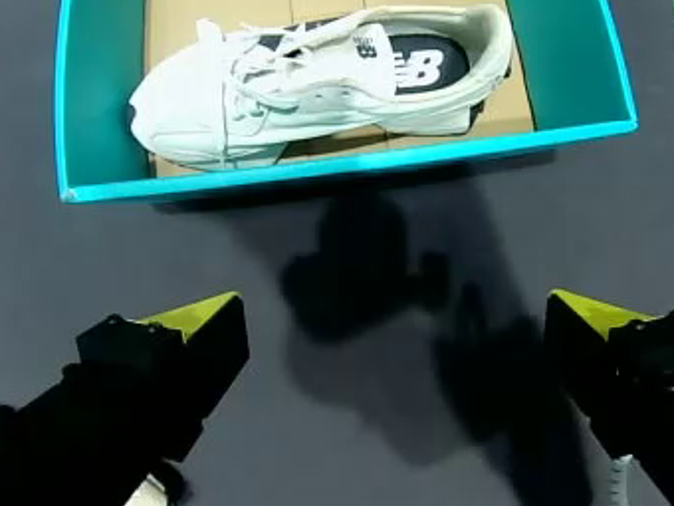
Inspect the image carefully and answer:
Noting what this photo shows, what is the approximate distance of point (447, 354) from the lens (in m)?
0.374

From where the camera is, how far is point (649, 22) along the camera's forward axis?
0.339 metres

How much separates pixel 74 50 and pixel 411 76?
0.245 metres

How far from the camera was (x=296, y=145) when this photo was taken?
0.333 metres

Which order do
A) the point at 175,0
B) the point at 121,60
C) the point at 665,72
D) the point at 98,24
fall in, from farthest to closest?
the point at 665,72 → the point at 175,0 → the point at 121,60 → the point at 98,24

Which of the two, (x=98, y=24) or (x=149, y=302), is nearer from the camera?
(x=98, y=24)

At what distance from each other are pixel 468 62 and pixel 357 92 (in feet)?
0.389

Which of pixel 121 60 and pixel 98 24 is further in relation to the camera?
pixel 121 60

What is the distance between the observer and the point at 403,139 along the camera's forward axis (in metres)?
0.338

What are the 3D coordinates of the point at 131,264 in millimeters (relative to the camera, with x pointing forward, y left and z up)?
(355, 187, -20)

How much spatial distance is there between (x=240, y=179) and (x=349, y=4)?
0.726 feet

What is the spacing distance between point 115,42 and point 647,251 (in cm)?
55.2

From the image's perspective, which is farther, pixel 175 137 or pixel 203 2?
pixel 203 2

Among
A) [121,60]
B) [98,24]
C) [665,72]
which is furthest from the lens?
[665,72]

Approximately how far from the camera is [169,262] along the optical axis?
35.5 centimetres

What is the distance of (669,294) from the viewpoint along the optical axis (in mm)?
381

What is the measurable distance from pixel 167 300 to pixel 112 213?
93 mm

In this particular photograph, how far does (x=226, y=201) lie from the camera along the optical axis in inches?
13.76

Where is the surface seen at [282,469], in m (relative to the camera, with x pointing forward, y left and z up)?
(0.384, 0.060, -0.222)

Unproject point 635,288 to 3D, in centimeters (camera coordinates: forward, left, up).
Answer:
(37.6, -31.8, -5.8)

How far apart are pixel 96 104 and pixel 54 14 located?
0.208 meters

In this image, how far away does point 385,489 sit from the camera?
0.391 m

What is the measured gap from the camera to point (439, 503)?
397 millimetres
